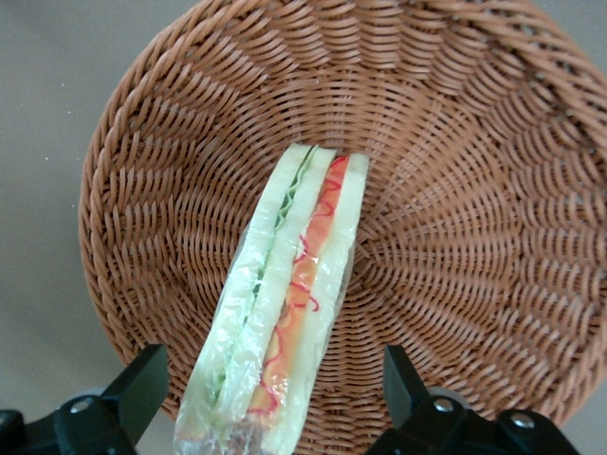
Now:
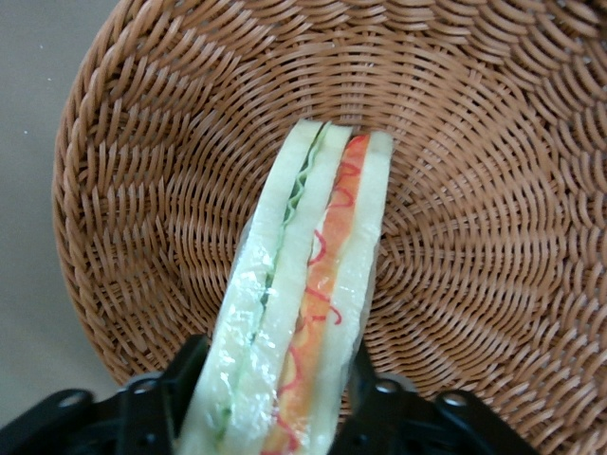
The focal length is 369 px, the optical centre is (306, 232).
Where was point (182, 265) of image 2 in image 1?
[190, 273]
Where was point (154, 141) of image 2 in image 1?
[165, 165]
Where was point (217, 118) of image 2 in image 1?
[219, 143]
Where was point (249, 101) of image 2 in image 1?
[247, 129]
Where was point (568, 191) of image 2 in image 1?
[519, 199]
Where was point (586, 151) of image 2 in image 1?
[528, 165]
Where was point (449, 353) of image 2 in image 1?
[427, 341]
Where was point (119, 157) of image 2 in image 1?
[136, 180]
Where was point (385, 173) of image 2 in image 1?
[361, 188]
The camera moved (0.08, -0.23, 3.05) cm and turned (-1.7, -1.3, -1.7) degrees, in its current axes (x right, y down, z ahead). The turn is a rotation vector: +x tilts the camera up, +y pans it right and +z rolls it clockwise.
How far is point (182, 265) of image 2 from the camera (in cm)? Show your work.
Same point in image 1: (190, 273)
Lens distortion: small
Without the rotation = (190, 273) rotated by (1.7, 1.3, 1.7) degrees = (198, 258)
Disparity in x = 198 - 182 = 16 px
Pixels from centre = 198 - 306 = -108 px
Depth = (focal length * move right - pixels from centre * move ahead) / disparity = (369 * 0.08 - (-108) * 3.05) / 16 = (29.52 - (-329.4)) / 16 = 358.92 / 16 = 22.4 cm
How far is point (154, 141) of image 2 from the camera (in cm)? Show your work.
Same point in image 1: (165, 165)
Lens distortion: small
Without the rotation = (165, 165) rotated by (1.7, 1.3, 1.7) degrees = (176, 150)
Disparity in x = 176 - 154 = 22 px
Pixels from centre = 176 - 306 = -130 px
Depth = (focal length * move right - pixels from centre * move ahead) / disparity = (369 * 0.08 - (-130) * 3.05) / 22 = (29.52 - (-396.5)) / 22 = 426.02 / 22 = 19.4 cm
